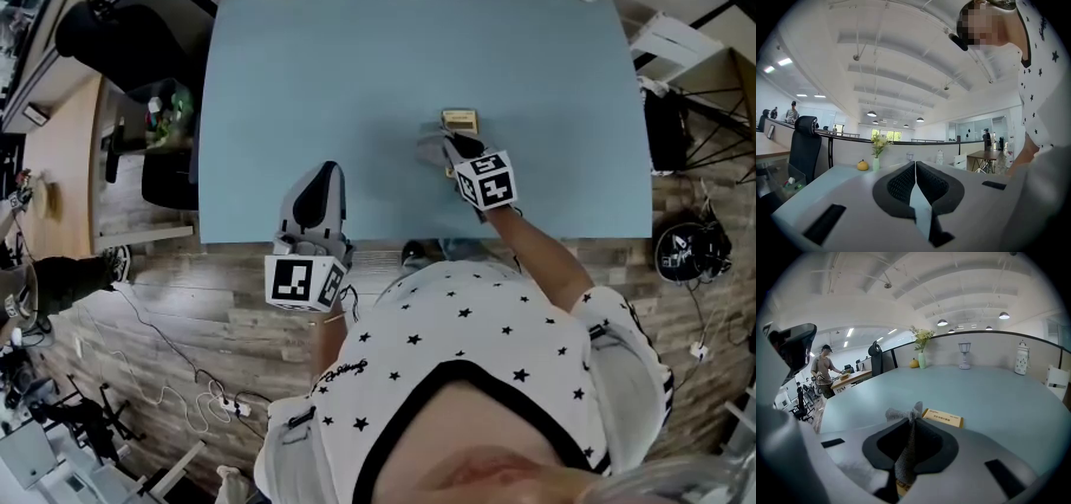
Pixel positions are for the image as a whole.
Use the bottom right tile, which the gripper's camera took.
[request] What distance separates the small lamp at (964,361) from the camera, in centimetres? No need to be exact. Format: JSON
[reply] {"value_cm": 41}
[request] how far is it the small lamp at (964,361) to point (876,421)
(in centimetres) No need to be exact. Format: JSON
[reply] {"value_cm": 54}
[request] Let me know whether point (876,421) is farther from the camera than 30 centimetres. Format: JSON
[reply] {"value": false}
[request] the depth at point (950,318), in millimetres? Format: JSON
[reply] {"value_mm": 4222}
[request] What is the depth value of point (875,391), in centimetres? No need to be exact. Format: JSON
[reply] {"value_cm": 34}
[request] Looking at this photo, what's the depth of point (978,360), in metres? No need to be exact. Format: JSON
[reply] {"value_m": 0.42}
